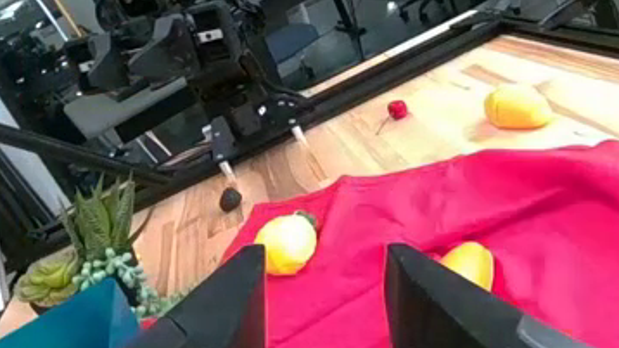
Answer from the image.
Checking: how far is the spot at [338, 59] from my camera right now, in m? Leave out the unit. 3.591
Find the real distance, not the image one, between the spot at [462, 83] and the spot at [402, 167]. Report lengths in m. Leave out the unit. 0.184
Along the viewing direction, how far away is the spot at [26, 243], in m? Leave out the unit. 0.757
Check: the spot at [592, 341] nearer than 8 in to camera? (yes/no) no
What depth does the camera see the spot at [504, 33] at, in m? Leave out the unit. 0.775
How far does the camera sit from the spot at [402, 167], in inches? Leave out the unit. 22.1
